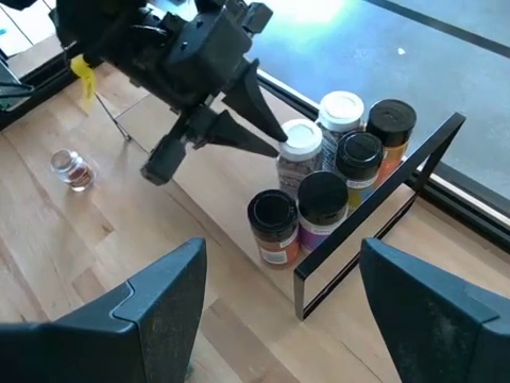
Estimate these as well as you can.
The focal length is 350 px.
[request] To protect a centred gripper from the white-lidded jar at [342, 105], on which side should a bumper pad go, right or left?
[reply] Right.
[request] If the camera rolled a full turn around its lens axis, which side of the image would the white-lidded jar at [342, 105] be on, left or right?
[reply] Right.
